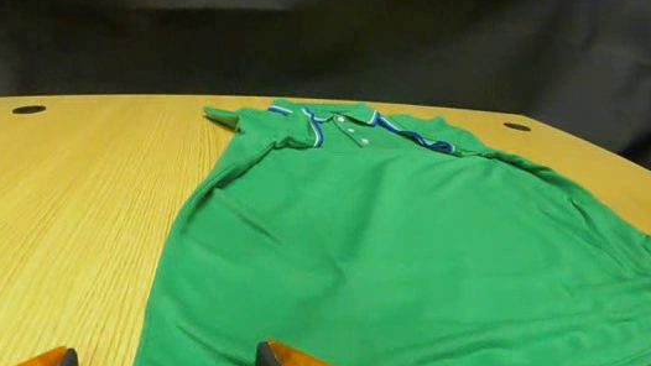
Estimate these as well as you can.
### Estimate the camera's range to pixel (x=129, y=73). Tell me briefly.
0.638 meters or so.

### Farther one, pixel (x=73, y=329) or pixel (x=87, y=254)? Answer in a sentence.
I think pixel (x=87, y=254).

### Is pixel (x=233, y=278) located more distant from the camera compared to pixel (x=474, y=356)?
Yes.

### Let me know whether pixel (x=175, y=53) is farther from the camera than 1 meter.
No.

